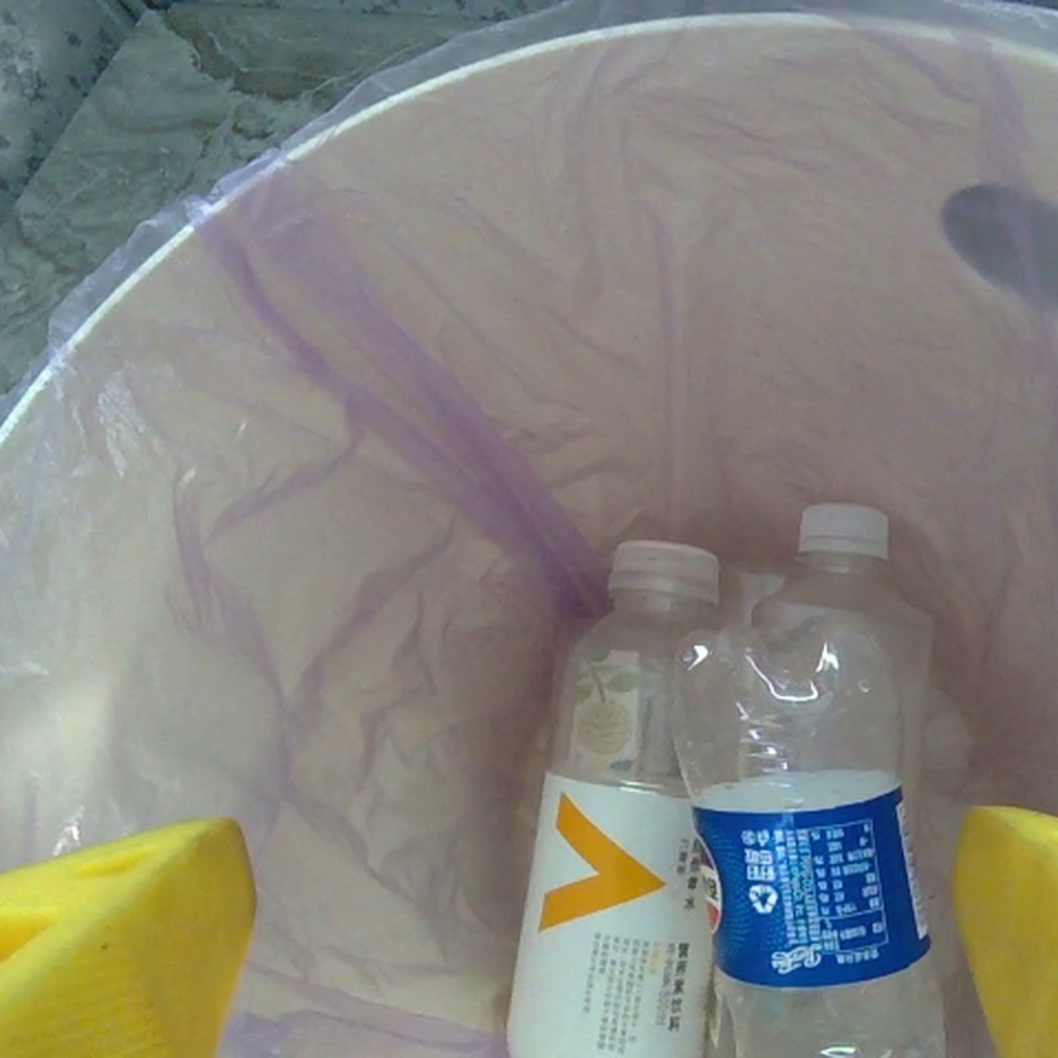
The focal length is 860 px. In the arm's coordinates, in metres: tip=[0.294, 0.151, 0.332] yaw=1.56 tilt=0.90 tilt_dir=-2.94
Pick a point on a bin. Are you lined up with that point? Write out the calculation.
Bin: pixel (395, 331)
Spot straight below the gripper: (740, 890)
Error right in the picture ≈ -0.068 m
Error up in the picture ≈ 0.131 m
Picture right, in the arm's axes = (cos(yaw), sin(yaw)) = (cos(1.56), sin(1.56)) = (0.011, 1.000)
Picture up, in the arm's axes = (-sin(yaw), cos(yaw)) = (-1.000, 0.011)
Move = error right × picture right + error up × picture up = -0.068 × (0.011, 1.000) + 0.131 × (-1.000, 0.011) = (-0.132, -0.067) m
Target = tip + move = (0.294, 0.151) + (-0.132, -0.067) = (0.162, 0.084) m
Length of the move = √((-0.132)² + (-0.067)²) = 0.148 m
Lined up (within 0.02 m)? 0.148 ≥ 0.02, so no
